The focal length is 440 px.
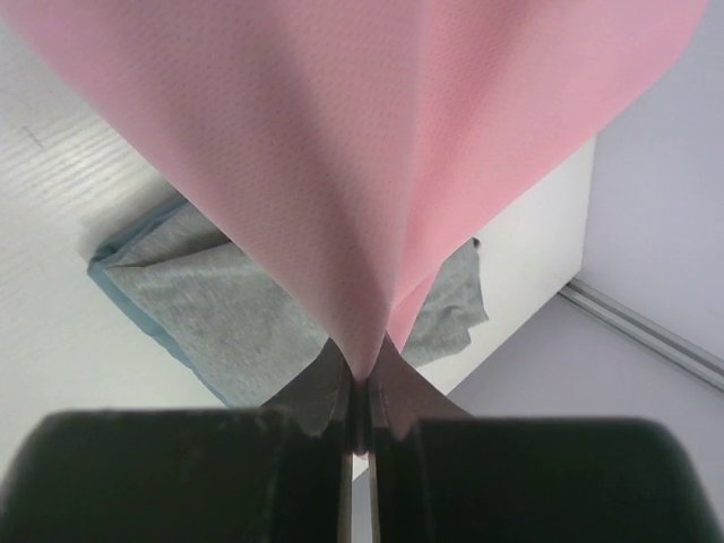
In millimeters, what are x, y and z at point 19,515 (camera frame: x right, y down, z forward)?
(-23, 16, 30)

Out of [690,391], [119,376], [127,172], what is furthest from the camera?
[690,391]

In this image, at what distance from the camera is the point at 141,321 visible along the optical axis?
0.251 m

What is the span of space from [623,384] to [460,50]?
0.597 m

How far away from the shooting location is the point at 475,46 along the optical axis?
133mm

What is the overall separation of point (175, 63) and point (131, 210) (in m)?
0.153

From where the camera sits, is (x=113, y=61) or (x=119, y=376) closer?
(x=113, y=61)

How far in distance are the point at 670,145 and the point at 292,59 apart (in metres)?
0.450

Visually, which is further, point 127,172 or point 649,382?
point 649,382

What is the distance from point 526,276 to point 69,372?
485 mm

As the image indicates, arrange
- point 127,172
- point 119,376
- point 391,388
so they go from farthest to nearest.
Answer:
point 119,376 > point 127,172 > point 391,388

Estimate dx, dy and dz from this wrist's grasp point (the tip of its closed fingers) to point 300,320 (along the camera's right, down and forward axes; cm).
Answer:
(-3.9, 1.0, 13.4)

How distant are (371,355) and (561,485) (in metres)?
0.078

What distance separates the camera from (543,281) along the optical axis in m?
0.594

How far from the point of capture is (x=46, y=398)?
0.840 ft

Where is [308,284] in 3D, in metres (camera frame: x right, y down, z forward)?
(-0.015, 0.002, 0.118)

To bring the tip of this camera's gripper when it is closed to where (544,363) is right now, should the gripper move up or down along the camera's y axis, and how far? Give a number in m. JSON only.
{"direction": "down", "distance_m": 0.107}

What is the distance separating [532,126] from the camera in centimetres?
14.9

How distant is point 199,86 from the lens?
104mm

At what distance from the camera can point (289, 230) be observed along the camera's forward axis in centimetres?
11.5

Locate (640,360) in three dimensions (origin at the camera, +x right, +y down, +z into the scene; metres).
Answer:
(0.382, 0.114, 0.602)

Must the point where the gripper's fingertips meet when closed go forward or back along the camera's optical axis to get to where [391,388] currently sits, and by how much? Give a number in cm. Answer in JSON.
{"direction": "back", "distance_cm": 6.2}

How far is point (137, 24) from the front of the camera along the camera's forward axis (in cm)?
10.0

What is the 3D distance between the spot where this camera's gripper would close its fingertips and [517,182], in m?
0.075

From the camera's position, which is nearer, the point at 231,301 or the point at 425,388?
the point at 425,388

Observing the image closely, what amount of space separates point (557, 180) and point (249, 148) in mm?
449

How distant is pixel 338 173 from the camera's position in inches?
4.69
